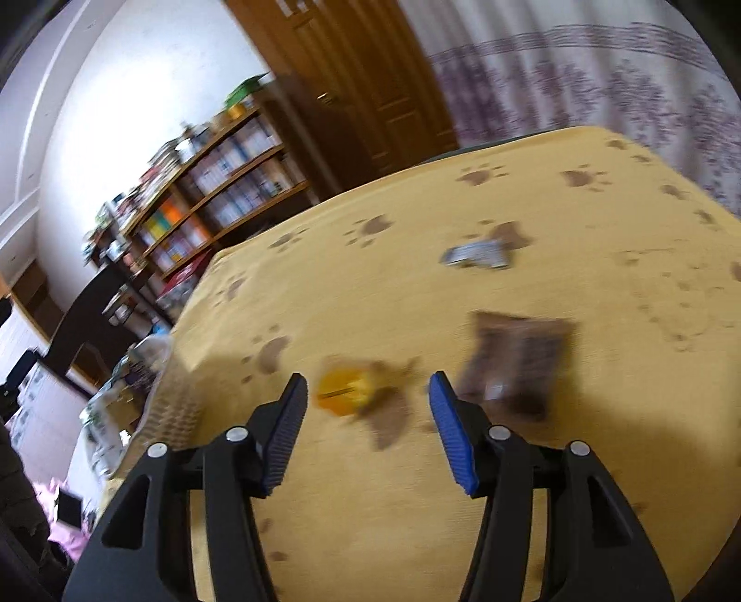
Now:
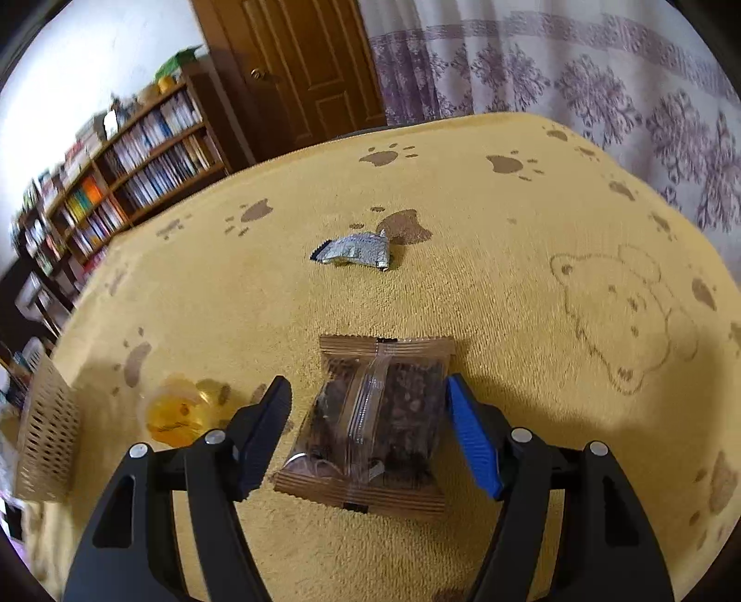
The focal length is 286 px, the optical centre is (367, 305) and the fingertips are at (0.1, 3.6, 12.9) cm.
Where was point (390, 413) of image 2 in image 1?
[525, 366]
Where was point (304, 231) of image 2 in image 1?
[424, 241]
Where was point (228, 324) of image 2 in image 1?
[372, 314]
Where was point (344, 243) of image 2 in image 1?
[467, 250]
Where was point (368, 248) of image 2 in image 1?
[488, 253]
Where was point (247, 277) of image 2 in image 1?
[380, 278]
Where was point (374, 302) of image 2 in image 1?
[499, 292]
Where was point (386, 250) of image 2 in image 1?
[504, 253]
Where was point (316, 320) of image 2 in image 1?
[454, 307]
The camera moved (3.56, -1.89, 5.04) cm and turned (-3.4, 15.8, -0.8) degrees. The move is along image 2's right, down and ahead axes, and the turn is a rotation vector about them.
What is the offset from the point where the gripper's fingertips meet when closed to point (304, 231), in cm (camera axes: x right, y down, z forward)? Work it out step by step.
Match in image 1: (424, 241)
Lens distortion: too large to triangulate
Depth ≈ 22.6 cm
Right of the camera ≈ -5.3 cm
Down from the camera ≈ -6.1 cm
From the fingertips = (right, down, depth) − fingertips = (-5.3, -6.1, 22.6) − (0.1, 3.6, 12.9) = (-5.4, -9.7, 9.7) cm
Between the fingers? no
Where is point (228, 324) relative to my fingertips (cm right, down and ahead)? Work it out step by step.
Match in image 1: (372, 314)
Lens distortion: too large to triangulate
Depth ≈ 18.1 cm
Right of the camera ≈ -9.7 cm
Down from the camera ≈ 1.3 cm
From the fingertips = (right, down, depth) − fingertips = (-9.7, 1.3, 18.1) − (0.1, 3.6, 12.9) = (-9.8, -2.3, 5.2) cm
Between the fingers? no
